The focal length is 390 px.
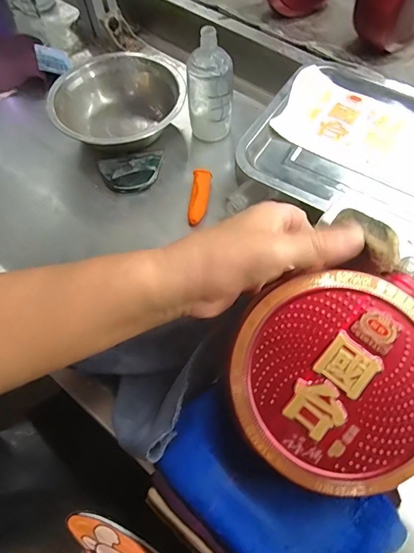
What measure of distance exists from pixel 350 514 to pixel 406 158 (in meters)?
0.34

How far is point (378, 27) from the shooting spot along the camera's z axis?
471mm

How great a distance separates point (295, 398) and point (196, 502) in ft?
0.33

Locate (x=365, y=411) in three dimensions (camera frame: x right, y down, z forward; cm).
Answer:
(9.3, 7.9, 22.9)

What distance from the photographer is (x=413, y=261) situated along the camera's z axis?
0.26m

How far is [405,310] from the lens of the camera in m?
0.23

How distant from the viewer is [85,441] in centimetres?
47.7

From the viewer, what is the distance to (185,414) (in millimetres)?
286

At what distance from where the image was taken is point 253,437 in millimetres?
239

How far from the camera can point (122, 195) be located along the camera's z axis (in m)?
0.47

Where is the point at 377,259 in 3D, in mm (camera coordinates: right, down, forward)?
(118, -12, 271)

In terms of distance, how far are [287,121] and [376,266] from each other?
22.9 cm

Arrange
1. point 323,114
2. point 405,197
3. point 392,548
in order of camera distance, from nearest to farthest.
point 392,548
point 405,197
point 323,114

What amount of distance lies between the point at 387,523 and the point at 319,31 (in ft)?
1.95

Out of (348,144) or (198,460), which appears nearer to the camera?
(198,460)

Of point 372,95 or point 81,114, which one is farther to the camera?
point 81,114

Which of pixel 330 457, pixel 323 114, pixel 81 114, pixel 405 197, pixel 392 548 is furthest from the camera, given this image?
pixel 81 114

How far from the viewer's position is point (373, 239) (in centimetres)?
26.4

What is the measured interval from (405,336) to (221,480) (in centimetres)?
15.3

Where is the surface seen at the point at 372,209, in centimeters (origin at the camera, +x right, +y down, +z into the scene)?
(16.1, -6.4, 38.0)

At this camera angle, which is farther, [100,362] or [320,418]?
[100,362]

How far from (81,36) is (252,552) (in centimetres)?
67.2

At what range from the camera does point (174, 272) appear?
0.752 ft
